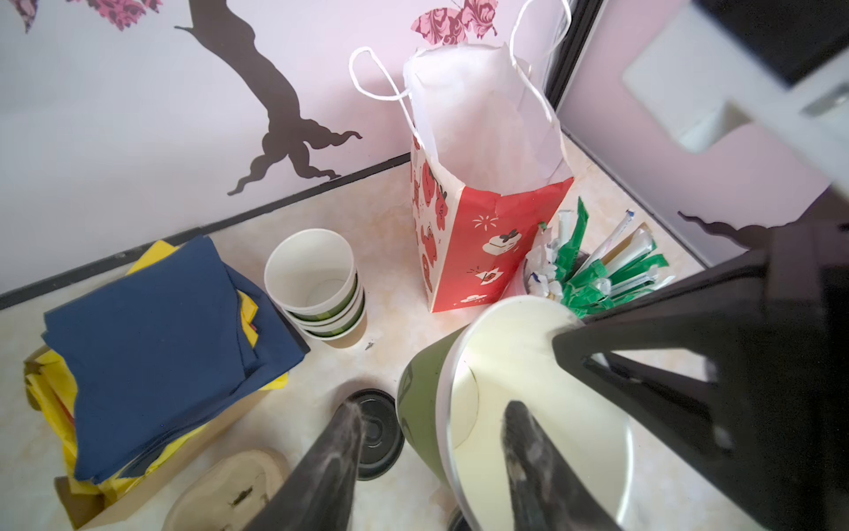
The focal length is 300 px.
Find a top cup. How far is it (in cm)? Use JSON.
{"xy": [311, 268], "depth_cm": 35.1}
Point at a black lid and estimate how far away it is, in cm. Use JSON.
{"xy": [381, 437], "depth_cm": 33.9}
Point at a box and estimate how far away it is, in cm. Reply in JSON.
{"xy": [86, 509], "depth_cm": 30.0}
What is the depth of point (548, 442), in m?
0.075
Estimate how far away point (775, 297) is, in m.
0.076
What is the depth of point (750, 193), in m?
0.490
